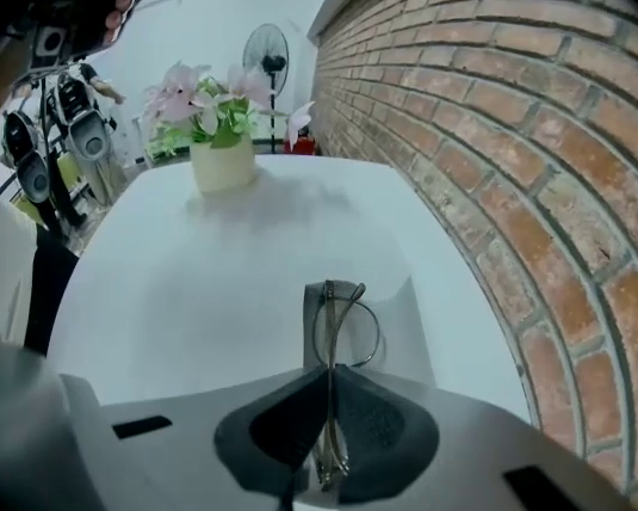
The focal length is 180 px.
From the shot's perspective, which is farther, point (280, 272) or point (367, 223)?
point (367, 223)

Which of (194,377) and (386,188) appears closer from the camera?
(194,377)

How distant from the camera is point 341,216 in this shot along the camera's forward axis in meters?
0.263

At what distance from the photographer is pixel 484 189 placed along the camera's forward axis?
192mm

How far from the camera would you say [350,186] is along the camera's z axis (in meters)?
0.322

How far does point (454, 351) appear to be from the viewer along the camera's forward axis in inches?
5.69

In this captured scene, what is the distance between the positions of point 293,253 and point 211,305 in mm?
105

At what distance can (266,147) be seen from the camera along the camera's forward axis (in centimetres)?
214.6

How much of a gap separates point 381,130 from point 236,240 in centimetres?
51.1

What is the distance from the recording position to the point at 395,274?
8.05 inches

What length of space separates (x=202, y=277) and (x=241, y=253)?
0.170ft

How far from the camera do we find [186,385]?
11.2 centimetres

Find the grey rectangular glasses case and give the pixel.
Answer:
[409,332]

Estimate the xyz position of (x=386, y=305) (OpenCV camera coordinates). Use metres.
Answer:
(0.072, 0.052, 0.178)

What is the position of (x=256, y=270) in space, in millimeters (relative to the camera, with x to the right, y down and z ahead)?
(-68, 16, 194)

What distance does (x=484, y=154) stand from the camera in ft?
0.601

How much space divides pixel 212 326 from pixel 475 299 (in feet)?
1.030

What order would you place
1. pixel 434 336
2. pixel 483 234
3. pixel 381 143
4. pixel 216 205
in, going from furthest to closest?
pixel 381 143 → pixel 216 205 → pixel 483 234 → pixel 434 336
